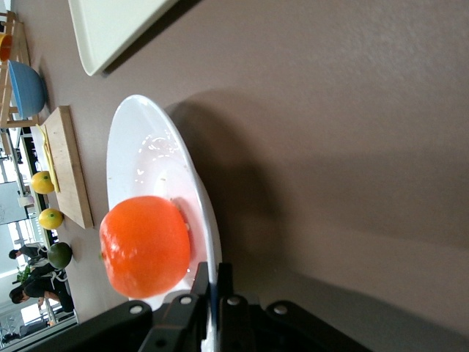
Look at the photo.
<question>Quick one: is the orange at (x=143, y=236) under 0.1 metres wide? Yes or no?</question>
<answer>Yes.</answer>
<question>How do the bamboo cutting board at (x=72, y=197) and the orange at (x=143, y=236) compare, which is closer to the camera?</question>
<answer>orange</answer>
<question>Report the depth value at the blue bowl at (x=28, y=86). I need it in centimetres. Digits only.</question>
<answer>65.7</answer>
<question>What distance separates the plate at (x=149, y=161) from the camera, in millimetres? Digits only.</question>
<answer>244</answer>
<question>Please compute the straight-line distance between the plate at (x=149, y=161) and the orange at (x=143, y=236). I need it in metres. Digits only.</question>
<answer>0.077</answer>
